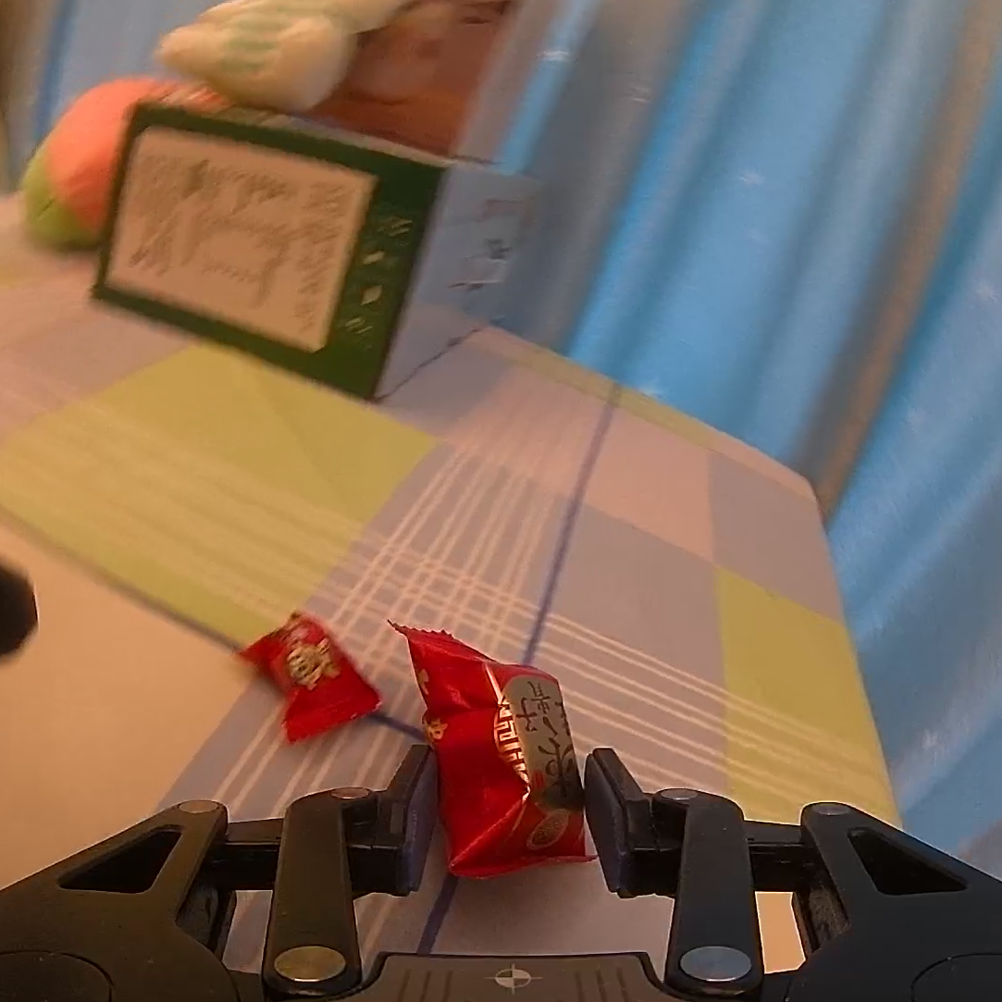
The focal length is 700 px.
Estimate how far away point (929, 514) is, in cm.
54.1
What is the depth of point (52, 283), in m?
0.339
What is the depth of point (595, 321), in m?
0.589
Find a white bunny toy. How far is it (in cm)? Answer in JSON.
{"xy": [274, 48], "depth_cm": 26.6}
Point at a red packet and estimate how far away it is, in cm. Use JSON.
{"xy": [495, 720], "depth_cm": 13.9}
